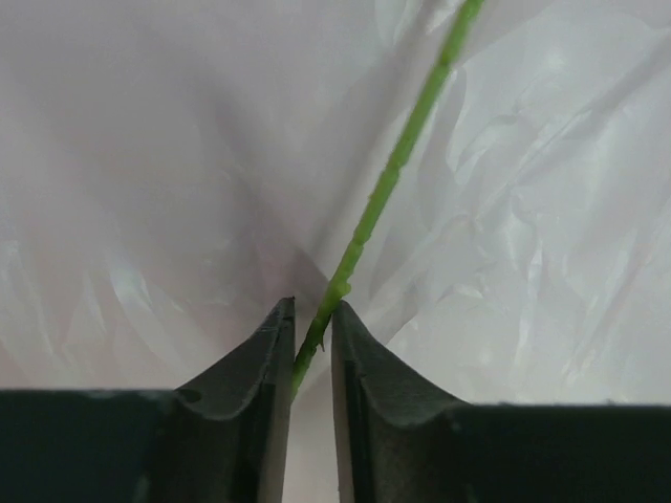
### How far does point <246, 274> lie from the point of view of this shot in mm? No need to be exact.
142 mm or so.

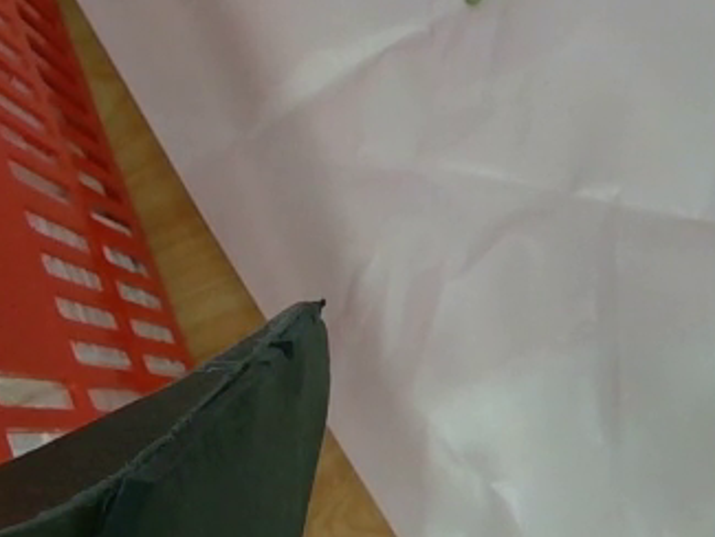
### How far does point <500, 287> lie from the point of view of this shot in mm? No need to be exact.
368 mm or so.

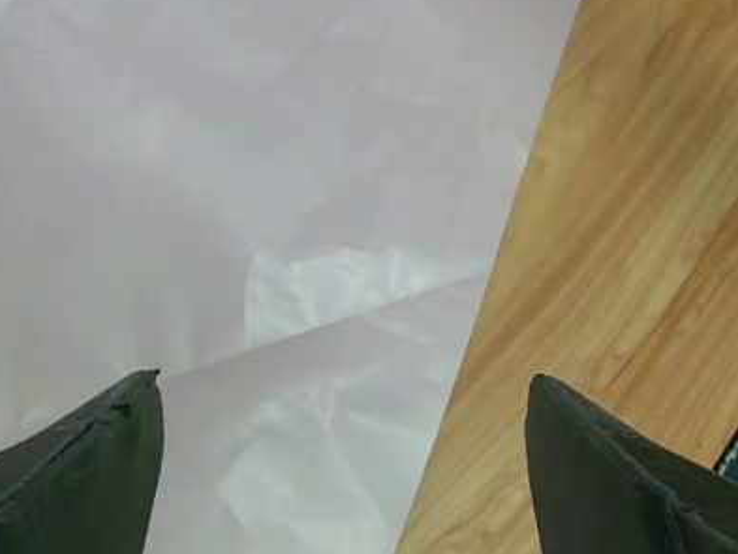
### How far does point <598, 107> lie from the point of view of this shot in mm? No need to be exact.
465 mm or so.

